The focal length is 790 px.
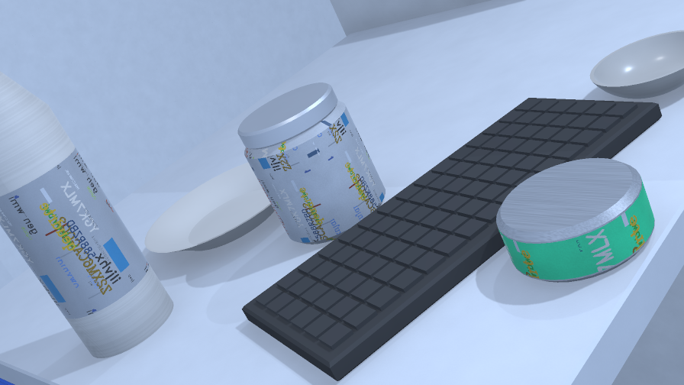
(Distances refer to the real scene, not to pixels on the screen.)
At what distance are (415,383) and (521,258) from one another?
0.09 metres

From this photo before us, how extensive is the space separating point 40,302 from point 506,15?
0.62 metres

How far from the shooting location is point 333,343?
1.507 feet

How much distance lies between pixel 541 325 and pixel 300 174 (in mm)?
237

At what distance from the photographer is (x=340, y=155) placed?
1.963ft

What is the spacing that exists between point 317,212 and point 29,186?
0.21 metres

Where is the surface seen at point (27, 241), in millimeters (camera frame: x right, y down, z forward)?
(-229, 36, 574)

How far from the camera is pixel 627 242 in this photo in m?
0.43

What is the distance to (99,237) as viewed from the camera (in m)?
0.59

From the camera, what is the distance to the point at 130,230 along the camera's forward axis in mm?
871

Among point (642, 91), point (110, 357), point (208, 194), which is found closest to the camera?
point (642, 91)

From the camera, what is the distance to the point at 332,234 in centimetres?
61.3

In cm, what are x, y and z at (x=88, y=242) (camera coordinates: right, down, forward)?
(-18.7, 3.7, 58.2)

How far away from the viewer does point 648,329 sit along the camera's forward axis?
122.2 cm

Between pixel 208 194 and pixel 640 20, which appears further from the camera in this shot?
pixel 208 194

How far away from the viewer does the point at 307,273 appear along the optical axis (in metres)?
0.55

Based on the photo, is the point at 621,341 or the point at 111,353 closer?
the point at 621,341

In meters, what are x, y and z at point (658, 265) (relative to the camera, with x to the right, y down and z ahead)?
(0.175, 0.040, 0.435)

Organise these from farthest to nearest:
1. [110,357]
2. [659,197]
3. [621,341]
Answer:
[110,357] > [659,197] > [621,341]

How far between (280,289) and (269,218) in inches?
6.84

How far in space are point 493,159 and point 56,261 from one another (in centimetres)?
32.9

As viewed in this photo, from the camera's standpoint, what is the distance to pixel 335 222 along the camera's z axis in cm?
60.9
